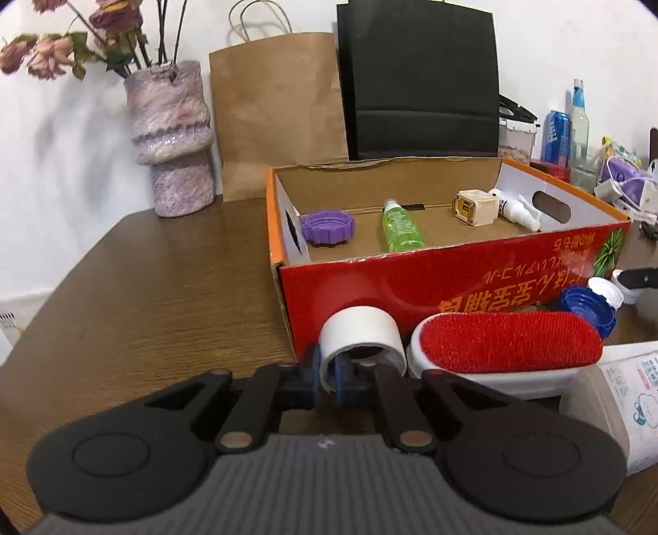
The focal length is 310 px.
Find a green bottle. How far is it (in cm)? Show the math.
Pixel: (401, 226)
Opposite edges: (383, 230), (414, 221)
Size in pixels = √((414 - 383)² + (230 - 221)²) = 32 px
True size ≈ 3.0 cm
Depth = focal length · true size / size in pixels = 310 · 3.0 / 32 = 29.1 cm
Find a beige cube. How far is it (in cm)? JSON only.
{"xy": [473, 206], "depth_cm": 32.1}
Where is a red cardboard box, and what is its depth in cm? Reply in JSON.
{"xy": [448, 284], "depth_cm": 16.6}
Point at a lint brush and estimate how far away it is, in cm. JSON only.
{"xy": [510, 342], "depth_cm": 14.3}
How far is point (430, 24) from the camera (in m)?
0.332
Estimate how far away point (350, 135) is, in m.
0.435
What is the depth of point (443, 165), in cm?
36.4
